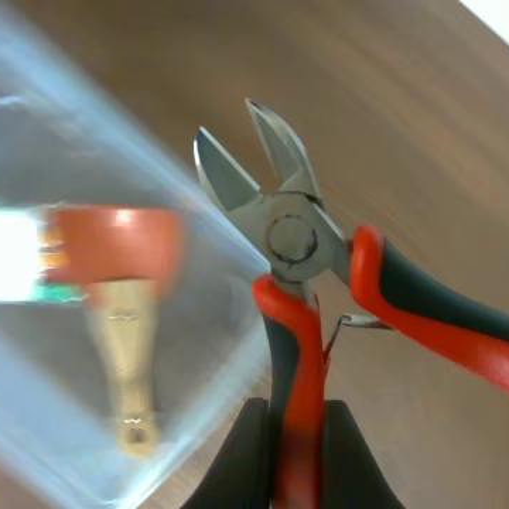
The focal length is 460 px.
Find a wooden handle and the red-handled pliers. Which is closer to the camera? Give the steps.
Wooden handle: at (129, 297), depth: about 33.2 cm
Red-handled pliers: at (317, 450), depth: about 7.3 cm
Compare the depths: 7.3 < 33.2
Closer: red-handled pliers
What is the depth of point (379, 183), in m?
0.411
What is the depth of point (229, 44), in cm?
41.4
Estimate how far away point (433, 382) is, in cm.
38.8
